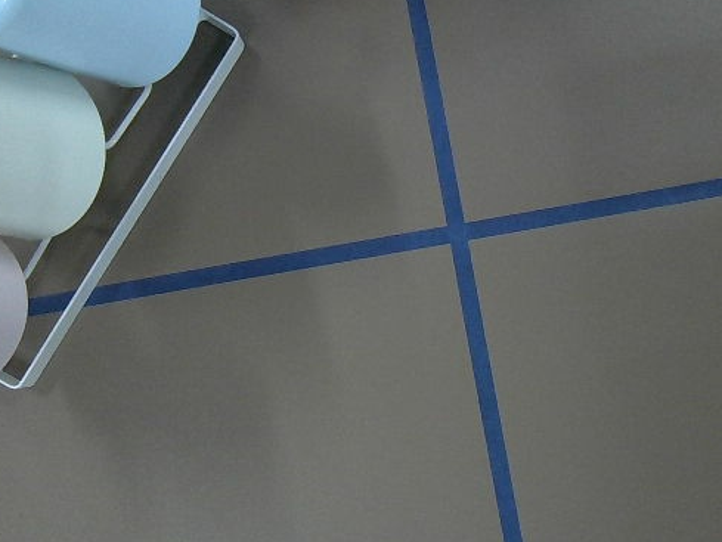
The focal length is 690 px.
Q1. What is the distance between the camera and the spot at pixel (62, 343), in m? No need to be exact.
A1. ~0.39 meters.

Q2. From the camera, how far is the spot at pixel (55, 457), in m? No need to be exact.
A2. ~0.38 meters.

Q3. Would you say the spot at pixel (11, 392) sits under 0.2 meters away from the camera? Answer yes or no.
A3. No.

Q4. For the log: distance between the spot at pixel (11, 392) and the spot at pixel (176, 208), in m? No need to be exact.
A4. ~0.14 meters.

